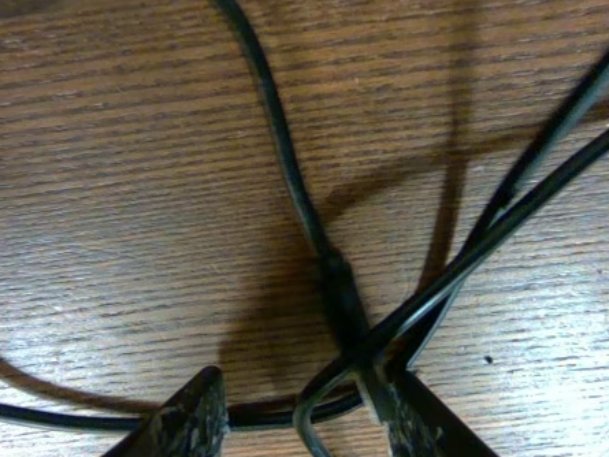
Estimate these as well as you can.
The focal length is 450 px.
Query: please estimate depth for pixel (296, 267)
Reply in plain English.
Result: The z-distance from the camera to pixel (296, 267) is 91 mm.
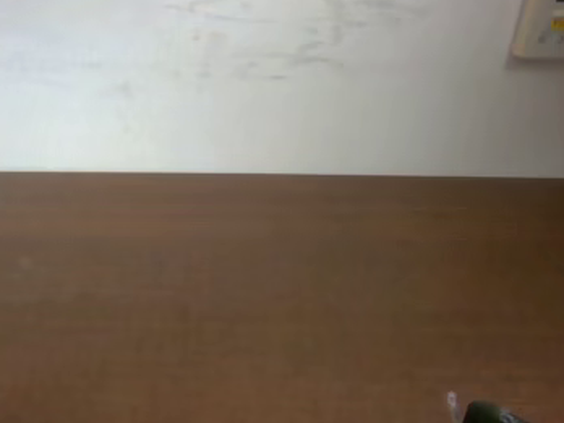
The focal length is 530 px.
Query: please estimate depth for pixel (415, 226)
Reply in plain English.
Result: The z-distance from the camera to pixel (415, 226) is 542 mm.
